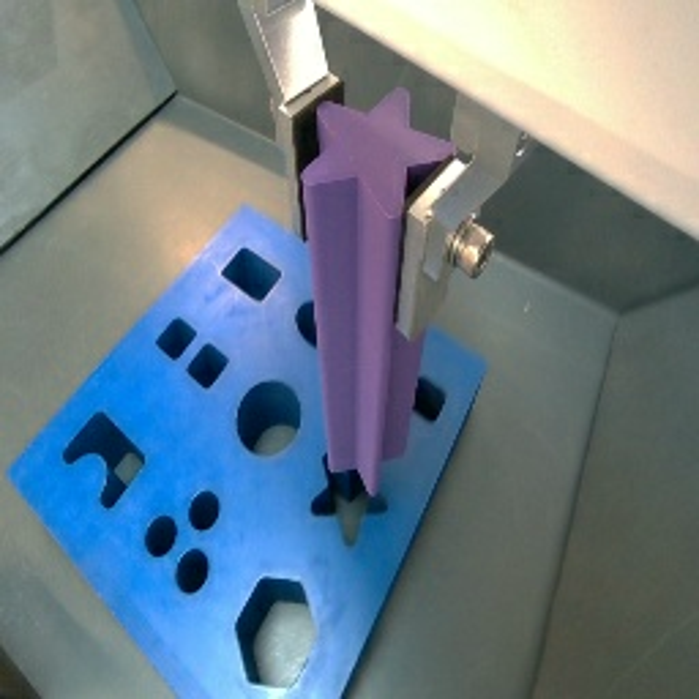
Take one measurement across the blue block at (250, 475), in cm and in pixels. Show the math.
Physical size ~ 23.0 cm
Edges: (94, 372), (398, 572)
Size in pixels = sqrt((398 - 94)**2 + (572 - 372)**2) = 364 px
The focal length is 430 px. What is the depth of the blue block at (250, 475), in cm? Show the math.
Depth = focal length * physical size / size in pixels = 430 * 23.0 / 364 = 27.2 cm
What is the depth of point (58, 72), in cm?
46.1
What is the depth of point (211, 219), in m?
0.441
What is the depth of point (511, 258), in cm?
40.4
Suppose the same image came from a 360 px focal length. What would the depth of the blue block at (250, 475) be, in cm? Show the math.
Depth = focal length * physical size / size in pixels = 360 * 23.0 / 364 = 22.7 cm
